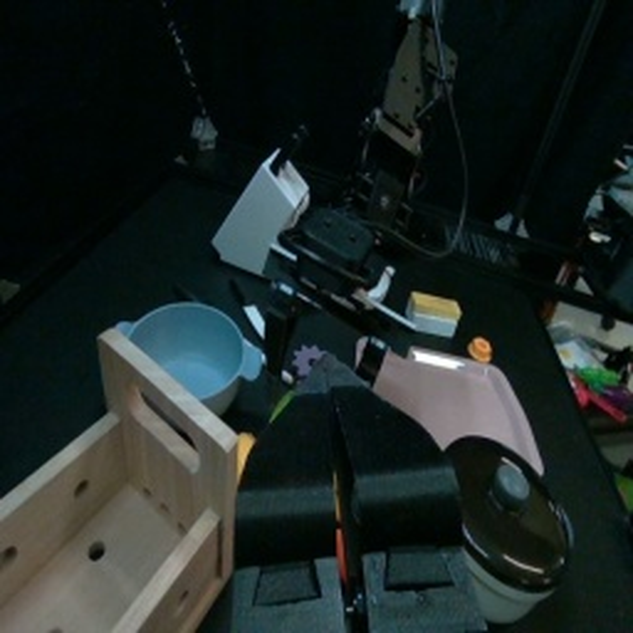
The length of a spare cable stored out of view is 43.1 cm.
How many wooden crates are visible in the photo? There is one wooden crate visible.
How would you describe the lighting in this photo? Dim, with dark surroundings
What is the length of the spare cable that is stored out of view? The spare cable is 43.1 cm long.
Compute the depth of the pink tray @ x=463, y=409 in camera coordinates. 51.6 cm
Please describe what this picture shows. The picture shows a black gripper above a dark work surface holding a wooden crate, a blue pot, a pink tray, a lidded pot and a white knife block, with robotic equipment in the background.
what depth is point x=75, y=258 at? 56.0 cm
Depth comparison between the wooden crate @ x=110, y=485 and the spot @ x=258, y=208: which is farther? the spot @ x=258, y=208
